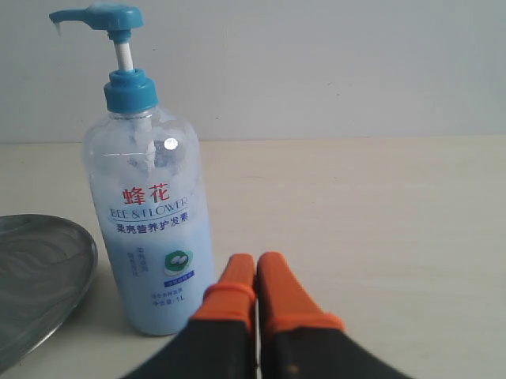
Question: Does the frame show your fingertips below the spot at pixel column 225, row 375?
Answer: no

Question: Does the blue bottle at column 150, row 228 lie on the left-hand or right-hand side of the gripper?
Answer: left

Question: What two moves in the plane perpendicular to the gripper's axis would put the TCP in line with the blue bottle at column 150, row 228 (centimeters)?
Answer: left by 7.4 centimeters; down by 6.4 centimeters

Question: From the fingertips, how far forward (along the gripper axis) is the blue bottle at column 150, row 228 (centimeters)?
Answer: 15.5 centimeters

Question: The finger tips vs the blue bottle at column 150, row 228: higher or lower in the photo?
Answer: lower

